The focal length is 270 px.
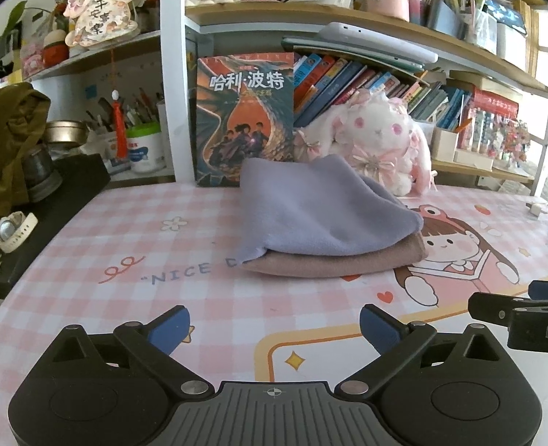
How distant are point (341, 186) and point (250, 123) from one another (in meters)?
0.188

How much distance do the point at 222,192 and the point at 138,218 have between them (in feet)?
0.467

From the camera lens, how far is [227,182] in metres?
0.452

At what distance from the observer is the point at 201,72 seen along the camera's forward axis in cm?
40.3

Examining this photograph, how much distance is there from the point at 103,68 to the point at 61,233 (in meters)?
0.569

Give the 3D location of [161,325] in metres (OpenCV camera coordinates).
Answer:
(-0.047, 0.042, 0.100)

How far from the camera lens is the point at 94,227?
0.353 m

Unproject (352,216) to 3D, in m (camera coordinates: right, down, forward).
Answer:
(0.081, -0.007, 0.275)

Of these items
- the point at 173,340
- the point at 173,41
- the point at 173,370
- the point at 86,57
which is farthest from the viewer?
the point at 86,57

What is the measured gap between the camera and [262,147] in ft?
1.392

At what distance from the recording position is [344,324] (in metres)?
0.212

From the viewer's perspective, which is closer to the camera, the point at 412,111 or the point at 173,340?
the point at 173,340

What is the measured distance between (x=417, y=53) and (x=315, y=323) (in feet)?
1.545

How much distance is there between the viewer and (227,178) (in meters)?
0.450

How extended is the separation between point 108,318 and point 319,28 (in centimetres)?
60.1

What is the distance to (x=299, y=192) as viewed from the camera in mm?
308

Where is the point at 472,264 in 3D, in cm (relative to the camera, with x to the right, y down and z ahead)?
(24.9, 4.8, 27.4)

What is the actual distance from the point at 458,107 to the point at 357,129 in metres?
0.344

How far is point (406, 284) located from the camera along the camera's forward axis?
251 mm

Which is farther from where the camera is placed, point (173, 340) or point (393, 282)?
point (393, 282)

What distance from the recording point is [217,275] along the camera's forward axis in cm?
26.7

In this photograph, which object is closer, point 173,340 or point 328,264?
point 173,340

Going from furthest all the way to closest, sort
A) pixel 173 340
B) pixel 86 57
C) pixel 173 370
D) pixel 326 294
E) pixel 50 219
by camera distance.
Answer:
pixel 86 57 > pixel 50 219 > pixel 326 294 > pixel 173 340 > pixel 173 370
